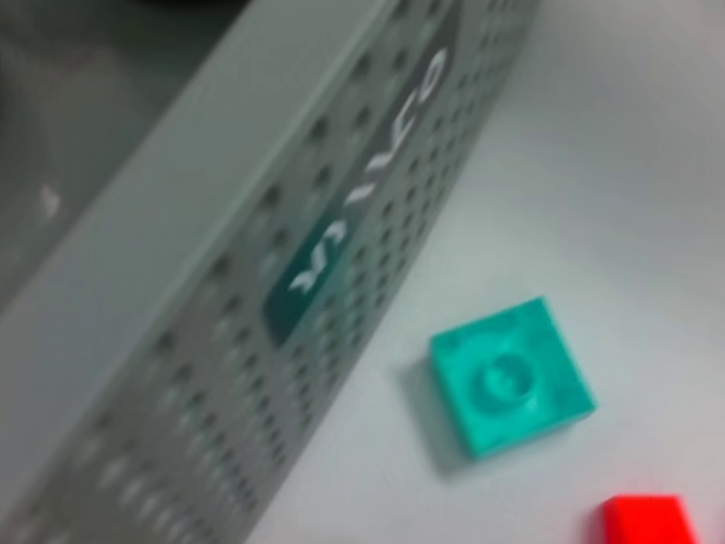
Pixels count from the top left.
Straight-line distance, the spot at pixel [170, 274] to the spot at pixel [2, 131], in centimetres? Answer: My estimate is 20.1 cm.
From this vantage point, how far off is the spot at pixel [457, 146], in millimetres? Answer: The camera is 205 mm from the spot at pixel [457, 146].
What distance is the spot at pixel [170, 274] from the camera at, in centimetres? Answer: 7.1 cm from the camera.
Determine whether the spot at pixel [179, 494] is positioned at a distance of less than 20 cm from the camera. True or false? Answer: True.
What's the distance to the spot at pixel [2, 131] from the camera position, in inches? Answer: That's 9.8 in.
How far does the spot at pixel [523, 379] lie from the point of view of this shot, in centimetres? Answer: I'd estimate 22.1 cm.
